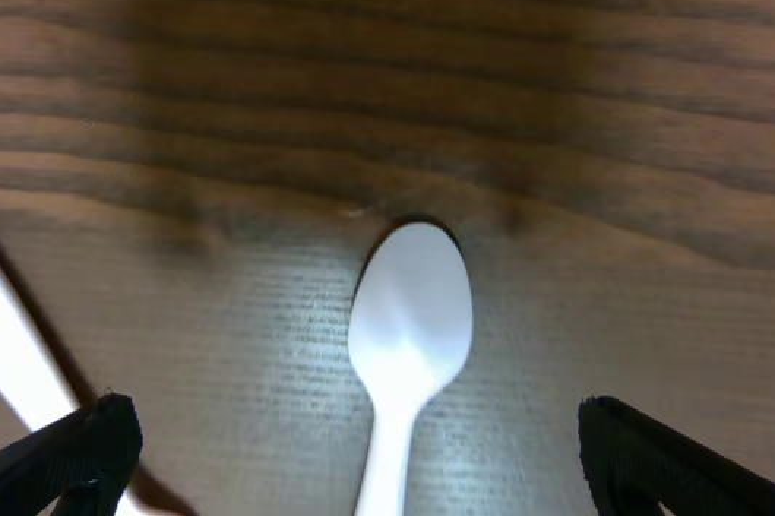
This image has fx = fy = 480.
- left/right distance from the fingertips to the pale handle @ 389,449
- Right 1.2 cm
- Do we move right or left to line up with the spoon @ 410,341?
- Right
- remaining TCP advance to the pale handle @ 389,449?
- 3.4 cm
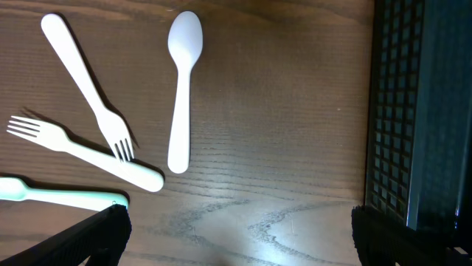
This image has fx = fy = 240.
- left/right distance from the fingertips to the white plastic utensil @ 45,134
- Left 19.8 cm
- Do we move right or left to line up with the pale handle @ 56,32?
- Left
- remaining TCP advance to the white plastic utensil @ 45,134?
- 14.8 cm
